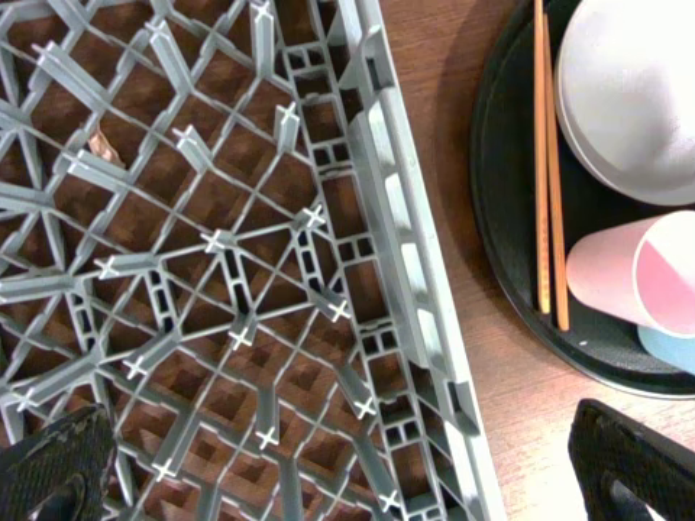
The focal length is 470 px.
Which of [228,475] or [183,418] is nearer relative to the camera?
[183,418]

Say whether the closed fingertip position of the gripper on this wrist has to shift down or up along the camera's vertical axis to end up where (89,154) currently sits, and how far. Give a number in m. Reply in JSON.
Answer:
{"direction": "up", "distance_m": 0.098}

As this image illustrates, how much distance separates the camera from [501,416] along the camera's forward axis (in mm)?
364

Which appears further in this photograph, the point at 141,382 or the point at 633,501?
the point at 141,382

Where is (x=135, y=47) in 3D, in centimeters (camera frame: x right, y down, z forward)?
(-13.9, -14.0, 30.6)

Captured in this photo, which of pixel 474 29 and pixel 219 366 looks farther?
pixel 474 29

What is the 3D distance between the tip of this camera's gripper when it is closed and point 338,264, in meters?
0.23

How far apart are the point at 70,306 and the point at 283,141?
0.565 feet

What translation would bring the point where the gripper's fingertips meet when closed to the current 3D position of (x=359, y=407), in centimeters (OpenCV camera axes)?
(0.9, 6.0, 20.4)

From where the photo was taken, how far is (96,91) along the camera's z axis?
29.0 cm

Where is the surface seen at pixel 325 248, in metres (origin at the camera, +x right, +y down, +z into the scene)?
(-0.016, -0.008, 0.328)

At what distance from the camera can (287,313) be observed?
0.33 m

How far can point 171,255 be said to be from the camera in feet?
1.01

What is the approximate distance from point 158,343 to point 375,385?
0.15 metres

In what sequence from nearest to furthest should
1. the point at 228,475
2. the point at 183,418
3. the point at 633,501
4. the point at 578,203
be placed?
the point at 633,501
the point at 183,418
the point at 228,475
the point at 578,203

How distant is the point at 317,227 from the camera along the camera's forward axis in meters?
0.33

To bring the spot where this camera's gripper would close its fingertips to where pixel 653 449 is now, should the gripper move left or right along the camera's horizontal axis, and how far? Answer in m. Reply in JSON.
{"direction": "right", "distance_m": 0.048}

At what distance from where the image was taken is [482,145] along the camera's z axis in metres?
0.35

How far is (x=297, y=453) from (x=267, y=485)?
33 mm

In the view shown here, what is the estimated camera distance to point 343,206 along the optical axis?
0.33 m

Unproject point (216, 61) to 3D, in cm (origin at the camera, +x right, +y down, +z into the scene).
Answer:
(-8.9, -13.6, 32.0)

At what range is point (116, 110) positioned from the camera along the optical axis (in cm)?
30.4

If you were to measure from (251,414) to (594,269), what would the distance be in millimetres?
257

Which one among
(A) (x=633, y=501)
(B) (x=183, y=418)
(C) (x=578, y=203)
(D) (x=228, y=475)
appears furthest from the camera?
(C) (x=578, y=203)

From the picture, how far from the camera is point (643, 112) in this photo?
372 mm

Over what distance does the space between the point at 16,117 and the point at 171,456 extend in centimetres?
22.6
